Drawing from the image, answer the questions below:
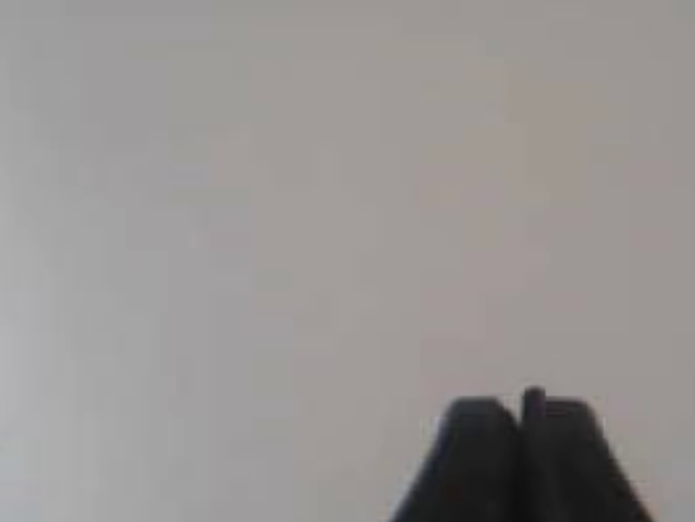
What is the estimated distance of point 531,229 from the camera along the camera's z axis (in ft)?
0.970

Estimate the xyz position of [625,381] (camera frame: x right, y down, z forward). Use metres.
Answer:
(0.057, 0.025, 0.262)

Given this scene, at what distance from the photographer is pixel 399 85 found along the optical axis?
0.339 metres

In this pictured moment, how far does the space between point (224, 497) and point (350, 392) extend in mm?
33

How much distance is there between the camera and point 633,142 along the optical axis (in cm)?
31.4

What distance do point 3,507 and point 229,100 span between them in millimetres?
124

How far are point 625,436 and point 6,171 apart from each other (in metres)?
0.165

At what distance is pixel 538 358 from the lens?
0.882 ft

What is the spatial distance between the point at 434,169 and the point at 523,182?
2.2 cm

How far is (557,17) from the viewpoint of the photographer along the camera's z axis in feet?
1.164

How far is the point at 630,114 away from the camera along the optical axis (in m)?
0.322

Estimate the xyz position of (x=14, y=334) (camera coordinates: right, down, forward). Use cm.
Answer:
(-7.0, 1.5, 28.9)

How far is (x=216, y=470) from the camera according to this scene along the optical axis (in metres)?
0.258

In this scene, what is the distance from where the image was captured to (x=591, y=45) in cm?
34.4

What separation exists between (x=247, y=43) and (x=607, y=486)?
0.906ft

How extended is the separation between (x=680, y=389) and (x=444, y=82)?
0.115 m

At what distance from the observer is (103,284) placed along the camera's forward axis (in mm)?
296

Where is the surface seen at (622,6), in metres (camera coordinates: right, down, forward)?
(0.078, -0.072, 0.356)
